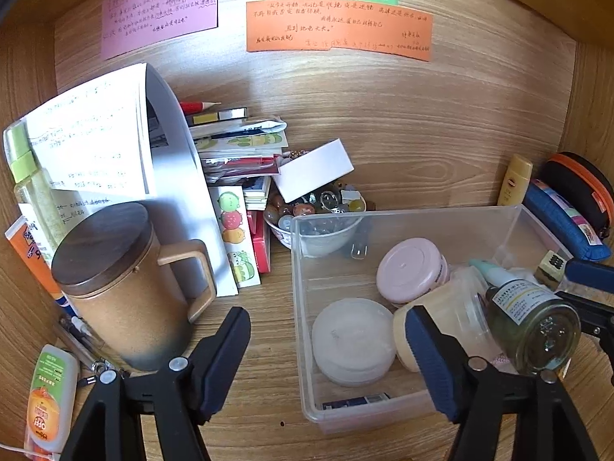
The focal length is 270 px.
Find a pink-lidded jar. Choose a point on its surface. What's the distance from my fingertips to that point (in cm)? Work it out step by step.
Where the fingertips would meet: at (328, 311), depth ≈ 13.1 cm
Pink-lidded jar: at (414, 267), depth ≈ 20.7 cm
Forward = object depth − fingertip depth = 20.7 − 13.1 = 7.6 cm
Right of the fingertips ≈ 6.9 cm
Down from the fingertips ≈ -1.4 cm
Total distance = √(forward² + right² + down²) = √(7.6² + 6.9² + (-1.4)²) = 10.4 cm
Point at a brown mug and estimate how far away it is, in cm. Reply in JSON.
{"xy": [111, 265], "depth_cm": 11.3}
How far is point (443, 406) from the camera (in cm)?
6.6
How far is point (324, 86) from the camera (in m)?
0.26
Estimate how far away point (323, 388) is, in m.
0.18
